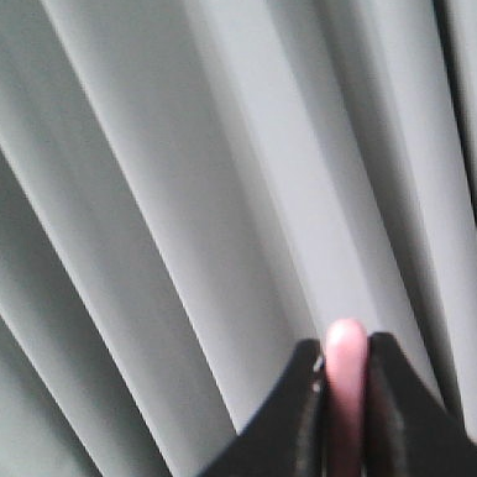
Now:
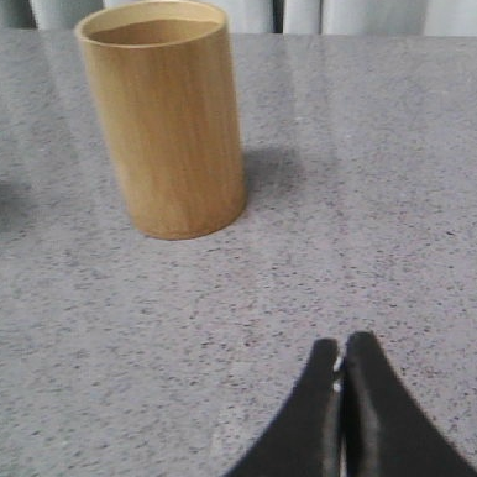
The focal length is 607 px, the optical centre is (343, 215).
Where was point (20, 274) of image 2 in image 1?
out of view
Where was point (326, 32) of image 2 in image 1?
out of view
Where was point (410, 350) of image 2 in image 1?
out of view
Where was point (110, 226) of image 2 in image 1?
out of view
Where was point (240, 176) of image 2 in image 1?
out of view
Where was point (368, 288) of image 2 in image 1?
out of view
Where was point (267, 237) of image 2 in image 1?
out of view
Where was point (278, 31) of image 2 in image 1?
hidden
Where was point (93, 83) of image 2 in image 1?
out of view
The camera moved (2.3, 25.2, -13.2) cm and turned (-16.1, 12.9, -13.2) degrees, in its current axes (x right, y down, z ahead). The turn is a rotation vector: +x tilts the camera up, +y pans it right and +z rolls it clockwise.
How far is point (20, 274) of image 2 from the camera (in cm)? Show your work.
Same point in image 1: out of view, so can't triangulate
Depth by eye ≈ 36.4 cm
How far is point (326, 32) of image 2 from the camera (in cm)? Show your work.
Same point in image 1: out of view, so can't triangulate
Depth by eye ≈ 68.7 cm
